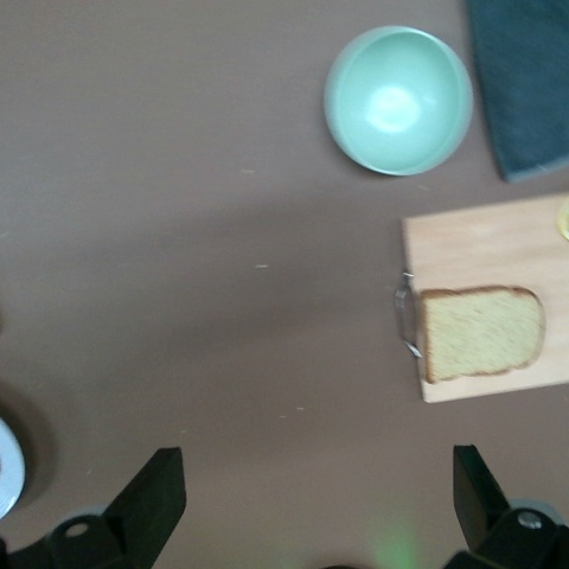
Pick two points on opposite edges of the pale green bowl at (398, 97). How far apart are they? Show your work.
True size ≈ 13.5 cm
Edge pixels: (398, 26), (398, 174)
Size in pixels = 174 − 26 = 148 px
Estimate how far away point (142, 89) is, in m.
0.476
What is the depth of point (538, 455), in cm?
62.8
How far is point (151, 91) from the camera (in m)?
0.477
